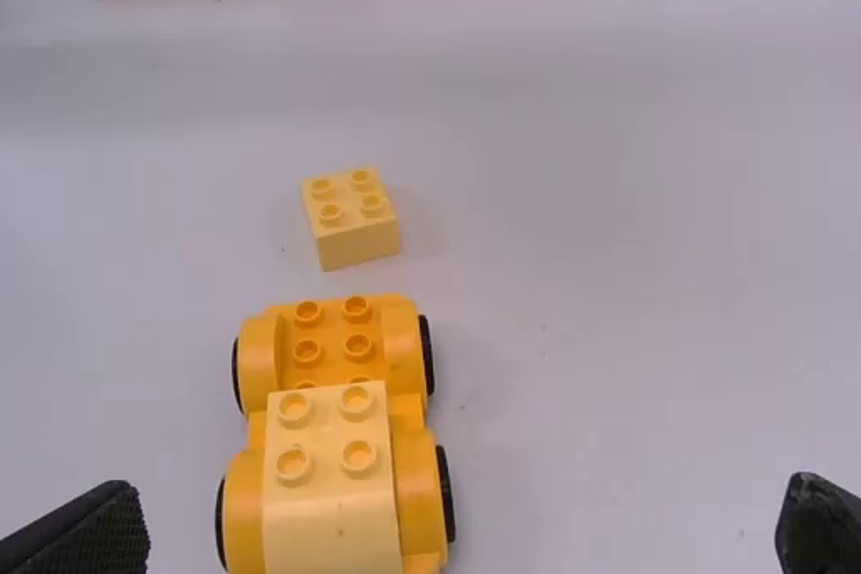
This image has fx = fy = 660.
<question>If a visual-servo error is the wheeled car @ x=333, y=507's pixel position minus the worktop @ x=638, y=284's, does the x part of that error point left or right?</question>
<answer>left</answer>
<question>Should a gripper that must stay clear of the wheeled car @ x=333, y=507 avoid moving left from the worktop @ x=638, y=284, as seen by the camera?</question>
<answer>yes</answer>
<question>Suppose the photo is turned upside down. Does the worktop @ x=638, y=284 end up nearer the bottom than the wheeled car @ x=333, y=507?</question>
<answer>yes</answer>
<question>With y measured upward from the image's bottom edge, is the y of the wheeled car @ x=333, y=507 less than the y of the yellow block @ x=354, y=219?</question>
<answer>yes</answer>
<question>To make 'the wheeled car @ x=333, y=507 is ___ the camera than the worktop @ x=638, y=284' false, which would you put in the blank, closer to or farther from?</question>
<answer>farther from</answer>
